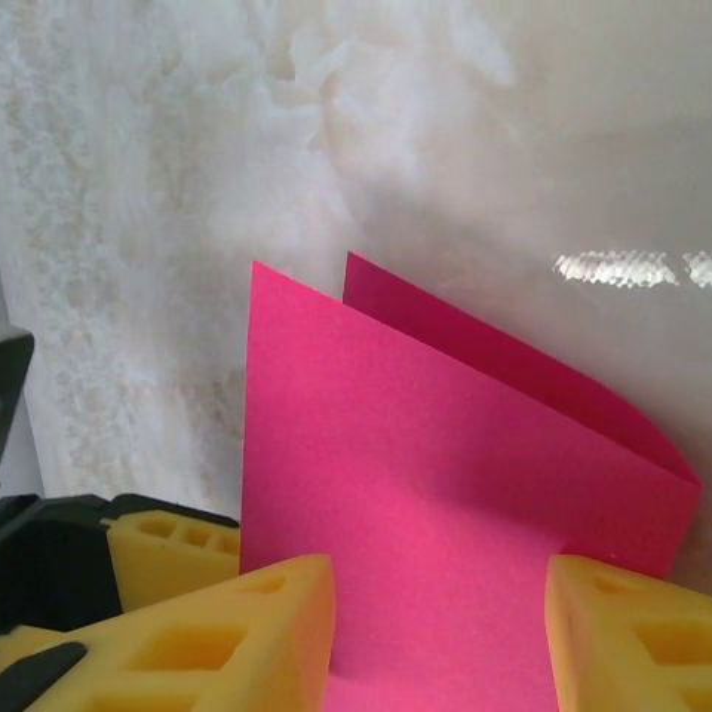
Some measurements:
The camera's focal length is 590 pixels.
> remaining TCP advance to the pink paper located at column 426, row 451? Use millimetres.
13
